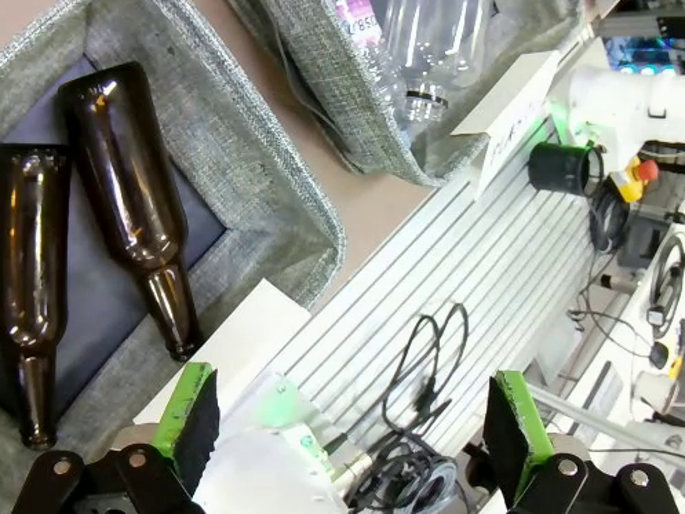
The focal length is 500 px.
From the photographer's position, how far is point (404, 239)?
65.6cm

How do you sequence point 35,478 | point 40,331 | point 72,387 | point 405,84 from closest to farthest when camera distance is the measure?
point 35,478 < point 40,331 < point 72,387 < point 405,84

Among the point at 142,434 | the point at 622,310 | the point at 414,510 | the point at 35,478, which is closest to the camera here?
the point at 35,478

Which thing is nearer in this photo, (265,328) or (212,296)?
(265,328)

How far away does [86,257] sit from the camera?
0.994 ft

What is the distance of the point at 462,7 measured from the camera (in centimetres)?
42.5

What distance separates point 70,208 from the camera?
0.29m

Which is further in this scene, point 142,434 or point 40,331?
point 40,331

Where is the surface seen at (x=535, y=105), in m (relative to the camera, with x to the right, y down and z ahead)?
(0.172, -0.134, 0.408)

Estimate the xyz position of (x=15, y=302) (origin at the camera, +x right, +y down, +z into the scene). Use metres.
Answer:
(-0.188, 0.027, 0.244)

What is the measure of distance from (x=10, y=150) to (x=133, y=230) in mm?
85

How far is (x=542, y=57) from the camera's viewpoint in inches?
15.92

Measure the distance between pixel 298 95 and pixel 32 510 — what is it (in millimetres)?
309

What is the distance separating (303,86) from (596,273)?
0.90 metres

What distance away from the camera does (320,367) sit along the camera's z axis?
0.62m

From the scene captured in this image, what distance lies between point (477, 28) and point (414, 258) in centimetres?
32.4

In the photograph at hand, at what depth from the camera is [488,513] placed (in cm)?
77.1

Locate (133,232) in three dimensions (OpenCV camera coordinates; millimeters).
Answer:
(-116, -14, 259)

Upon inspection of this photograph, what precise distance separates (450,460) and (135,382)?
0.58m

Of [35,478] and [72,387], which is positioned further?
[72,387]

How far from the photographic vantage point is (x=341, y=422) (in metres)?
0.66

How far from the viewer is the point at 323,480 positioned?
524mm
